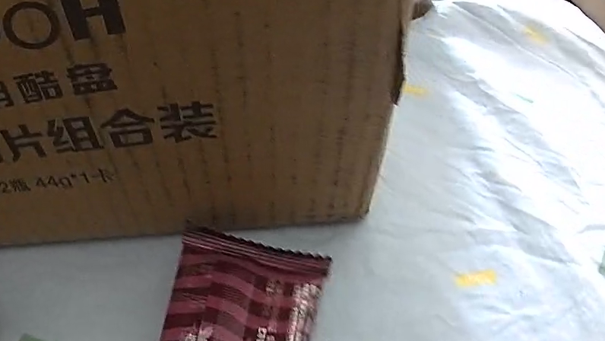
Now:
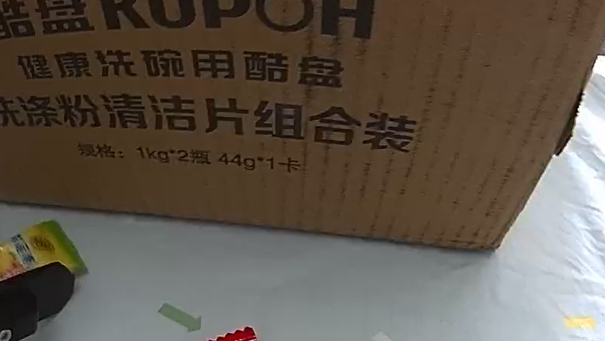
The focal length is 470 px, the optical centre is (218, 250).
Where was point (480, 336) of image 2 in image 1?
[353, 316]
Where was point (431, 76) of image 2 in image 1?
[207, 53]
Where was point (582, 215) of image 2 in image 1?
[471, 159]
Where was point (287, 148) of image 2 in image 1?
[93, 160]
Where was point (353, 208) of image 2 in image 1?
[186, 204]
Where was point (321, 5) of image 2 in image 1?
[63, 12]
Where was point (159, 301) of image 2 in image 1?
[19, 333]
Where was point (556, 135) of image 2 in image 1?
[386, 82]
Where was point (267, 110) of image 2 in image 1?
[57, 128]
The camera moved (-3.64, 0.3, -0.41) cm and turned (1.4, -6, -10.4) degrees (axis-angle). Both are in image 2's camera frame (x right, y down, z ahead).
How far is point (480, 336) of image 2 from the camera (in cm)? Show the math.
Match in image 1: (353, 316)
Lens distortion: too large to triangulate
Depth by eye ≈ 13.6 cm
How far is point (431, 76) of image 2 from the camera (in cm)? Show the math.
Match in image 1: (207, 53)
Lens distortion: too large to triangulate
Depth by eye ≈ 9.9 cm
